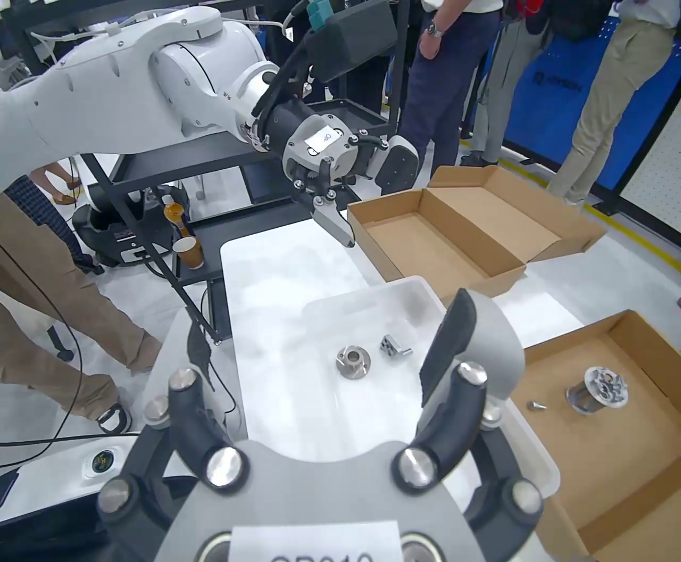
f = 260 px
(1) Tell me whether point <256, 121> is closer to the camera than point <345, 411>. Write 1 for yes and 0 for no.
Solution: 1
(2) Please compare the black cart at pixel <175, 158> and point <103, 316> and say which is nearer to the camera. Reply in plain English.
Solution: Going with the black cart at pixel <175, 158>.
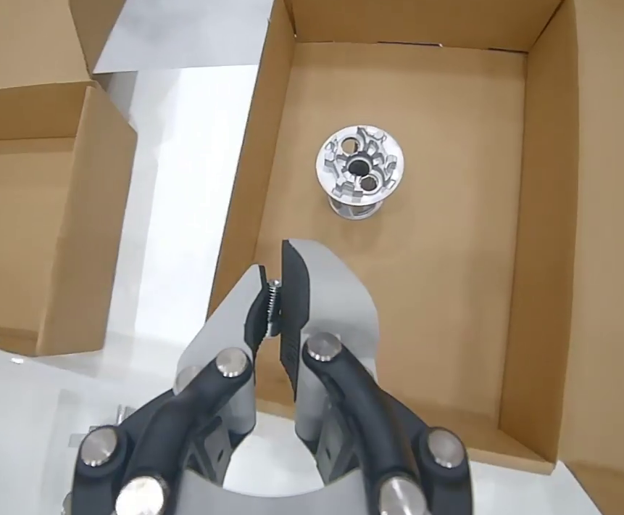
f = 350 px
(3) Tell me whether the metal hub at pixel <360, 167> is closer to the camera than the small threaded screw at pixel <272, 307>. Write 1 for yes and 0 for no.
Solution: 0
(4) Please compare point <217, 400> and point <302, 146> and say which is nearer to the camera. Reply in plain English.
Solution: Going with point <217, 400>.
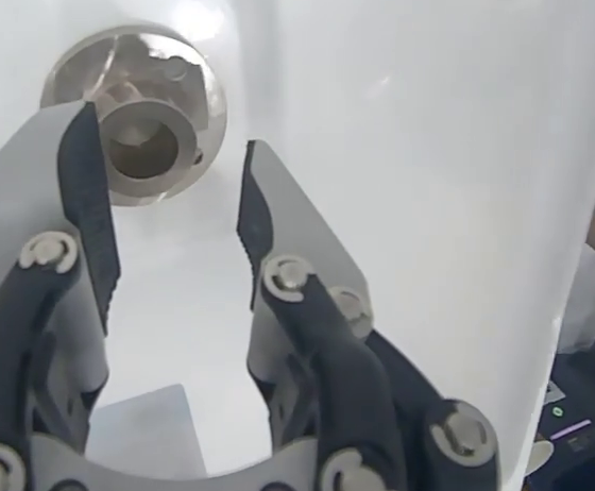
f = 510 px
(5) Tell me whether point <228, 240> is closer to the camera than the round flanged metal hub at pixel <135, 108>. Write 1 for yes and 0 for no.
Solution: 0
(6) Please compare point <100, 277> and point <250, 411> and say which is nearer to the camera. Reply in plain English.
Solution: Going with point <100, 277>.
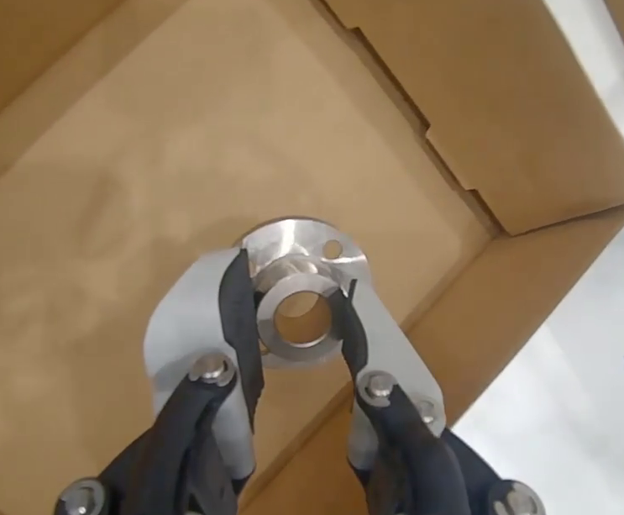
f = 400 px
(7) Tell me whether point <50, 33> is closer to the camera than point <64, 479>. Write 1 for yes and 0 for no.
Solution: 1
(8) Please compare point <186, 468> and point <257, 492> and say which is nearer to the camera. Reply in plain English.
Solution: Going with point <186, 468>.
